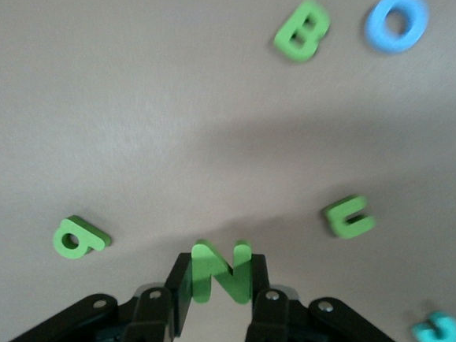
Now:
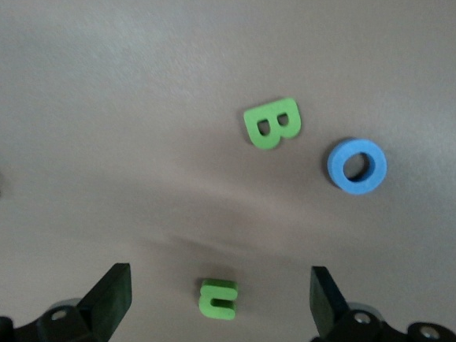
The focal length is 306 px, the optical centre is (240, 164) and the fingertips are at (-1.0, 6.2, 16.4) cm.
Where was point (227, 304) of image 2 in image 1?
[361, 216]
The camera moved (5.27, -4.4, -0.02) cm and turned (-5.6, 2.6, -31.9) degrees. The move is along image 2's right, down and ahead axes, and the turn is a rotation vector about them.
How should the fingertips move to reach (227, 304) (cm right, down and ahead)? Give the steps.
Same point in image 1: (361, 216)
Lens distortion: small
With the camera's turn undone = (361, 216) rotated by (5.6, -2.6, 31.9) degrees = (308, 237)
Parallax in x = 308 − 227 = 81 px
Pixels from centre = 308 − 240 = 68 px
Depth = (focal length × move right − pixels from centre × move ahead) / parallax = (306 × 5.27 − 68 × (-0.02)) / 81 = (1612.62 − (-1.36)) / 81 = 1613.98 / 81 = 19.9 cm
Right of the camera = (x − centre x) × depth / focal length = (227 − 240) × 19.9 / 306 = -0.8 cm
Down from the camera = (y − centre y) × depth / focal length = (304 − 164) × 19.9 / 306 = 9.1 cm
From the fingertips = (right, down, depth) − fingertips = (-0.8, 9.1, 19.9) − (-1.0, 6.2, 16.4) = (0.2, 2.9, 3.5) cm
Between the fingers? no
